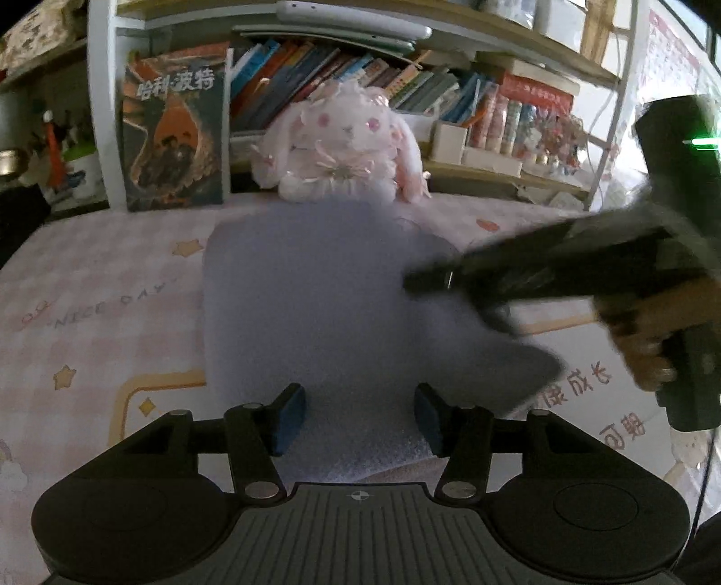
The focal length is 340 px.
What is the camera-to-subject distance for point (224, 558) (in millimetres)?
40

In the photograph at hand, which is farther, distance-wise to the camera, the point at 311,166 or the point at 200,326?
the point at 311,166

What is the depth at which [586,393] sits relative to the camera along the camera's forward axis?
0.777 ft

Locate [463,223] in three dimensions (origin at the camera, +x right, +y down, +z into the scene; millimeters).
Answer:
(142, -121, 445)

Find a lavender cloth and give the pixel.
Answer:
[307, 293]

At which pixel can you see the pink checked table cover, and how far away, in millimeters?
(90,315), 244 millimeters

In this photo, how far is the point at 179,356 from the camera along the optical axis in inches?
8.92

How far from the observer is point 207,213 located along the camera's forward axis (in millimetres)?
400

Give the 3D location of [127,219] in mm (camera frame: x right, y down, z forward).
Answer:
(-334, -129, 383)

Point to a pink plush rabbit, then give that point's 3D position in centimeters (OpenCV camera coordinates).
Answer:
(343, 144), at (-2.3, -20.4, 38.0)

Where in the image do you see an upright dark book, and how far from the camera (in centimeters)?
[176, 131], 35.0 centimeters

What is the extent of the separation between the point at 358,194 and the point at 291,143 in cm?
11.1

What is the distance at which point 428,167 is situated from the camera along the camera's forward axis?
0.514m

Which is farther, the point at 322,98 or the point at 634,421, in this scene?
the point at 322,98

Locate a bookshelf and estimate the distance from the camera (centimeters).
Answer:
(406, 77), 46.7 centimeters

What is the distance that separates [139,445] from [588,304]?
1.393ft

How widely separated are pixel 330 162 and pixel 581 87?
61.3 cm

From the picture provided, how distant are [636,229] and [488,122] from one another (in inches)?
22.31

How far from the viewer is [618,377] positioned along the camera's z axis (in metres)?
0.252

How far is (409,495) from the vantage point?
58 mm

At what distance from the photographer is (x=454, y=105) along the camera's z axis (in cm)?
50.6

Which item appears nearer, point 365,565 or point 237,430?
point 365,565
